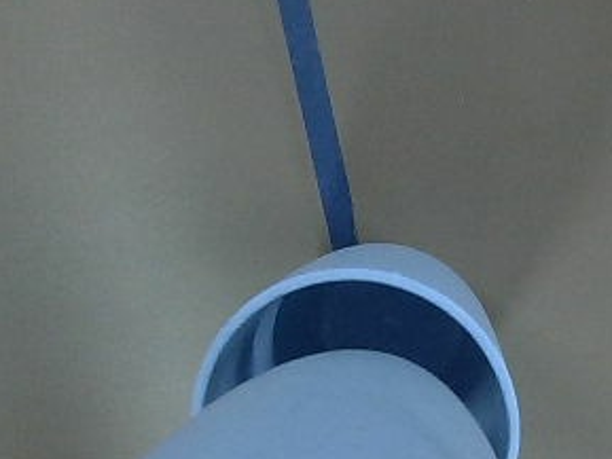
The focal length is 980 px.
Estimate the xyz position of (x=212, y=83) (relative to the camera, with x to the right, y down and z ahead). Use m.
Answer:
(-0.030, -0.048, 0.334)

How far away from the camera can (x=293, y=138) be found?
332mm

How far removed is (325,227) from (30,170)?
0.101m

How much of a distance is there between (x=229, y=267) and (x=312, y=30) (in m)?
0.084

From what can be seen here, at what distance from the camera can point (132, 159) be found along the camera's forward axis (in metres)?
0.344

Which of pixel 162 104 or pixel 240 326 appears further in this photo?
pixel 162 104

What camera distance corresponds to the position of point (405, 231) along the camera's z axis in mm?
330

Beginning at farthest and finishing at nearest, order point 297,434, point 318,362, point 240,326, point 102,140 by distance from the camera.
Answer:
point 102,140, point 240,326, point 318,362, point 297,434

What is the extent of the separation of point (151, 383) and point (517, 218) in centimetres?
14.1

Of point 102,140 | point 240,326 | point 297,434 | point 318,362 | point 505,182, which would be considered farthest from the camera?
point 102,140

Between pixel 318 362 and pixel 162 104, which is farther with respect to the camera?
pixel 162 104

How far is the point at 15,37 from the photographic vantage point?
344 millimetres

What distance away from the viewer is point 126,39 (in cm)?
33.7

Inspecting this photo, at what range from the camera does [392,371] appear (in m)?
0.209

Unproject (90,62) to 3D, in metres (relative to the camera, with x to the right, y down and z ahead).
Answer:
(-0.069, -0.054, 0.341)

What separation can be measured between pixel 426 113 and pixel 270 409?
0.597 feet

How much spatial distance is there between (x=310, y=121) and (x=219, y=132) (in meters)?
0.031

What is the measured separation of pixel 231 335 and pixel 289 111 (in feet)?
0.325

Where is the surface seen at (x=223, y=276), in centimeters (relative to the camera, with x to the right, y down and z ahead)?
(-2.8, 1.6, 34.4)

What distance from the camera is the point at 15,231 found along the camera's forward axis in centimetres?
35.5

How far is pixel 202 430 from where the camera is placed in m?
0.155

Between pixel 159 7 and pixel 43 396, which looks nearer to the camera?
pixel 159 7

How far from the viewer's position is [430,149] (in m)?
0.324
